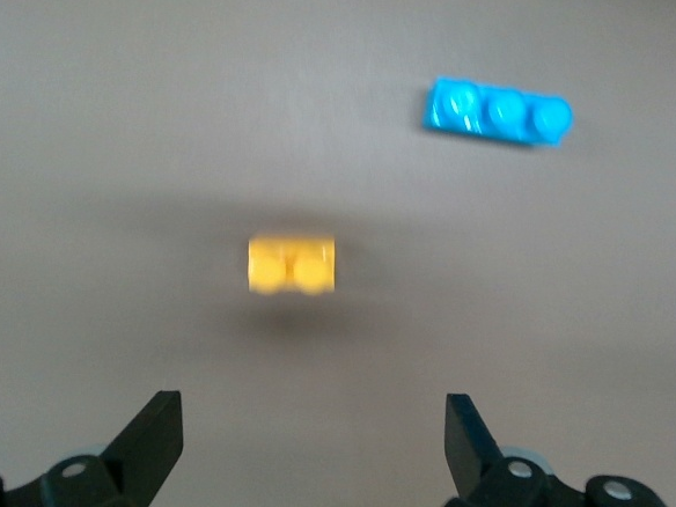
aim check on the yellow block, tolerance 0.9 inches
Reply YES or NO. NO
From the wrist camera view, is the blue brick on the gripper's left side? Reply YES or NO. NO
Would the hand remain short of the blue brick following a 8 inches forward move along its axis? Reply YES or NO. NO
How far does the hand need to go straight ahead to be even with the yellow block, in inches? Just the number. 6.1
